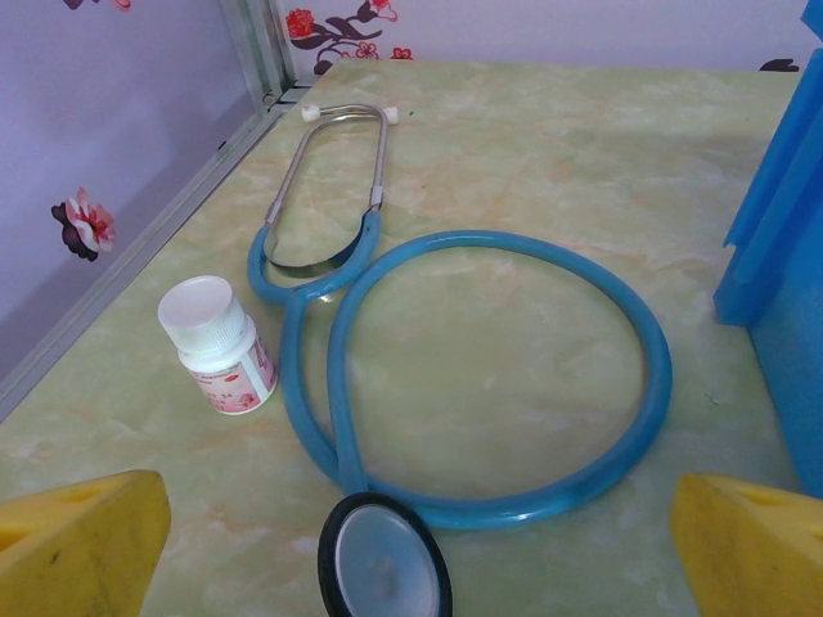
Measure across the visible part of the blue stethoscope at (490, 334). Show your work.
Physical span ≈ 15.2 cm
Edge pixels: (281, 383), (640, 299)
Apparent span = √((640 − 281)² + (383 − 299)²) = 369 px
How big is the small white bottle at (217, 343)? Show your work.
Physical span ≈ 5.5 cm
Edge pixels: (185, 282), (253, 409)
Apparent span = √((253 − 185)² + (409 − 282)²) = 144 px
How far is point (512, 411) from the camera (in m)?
0.19
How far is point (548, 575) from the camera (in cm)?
15.0
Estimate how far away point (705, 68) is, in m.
0.38
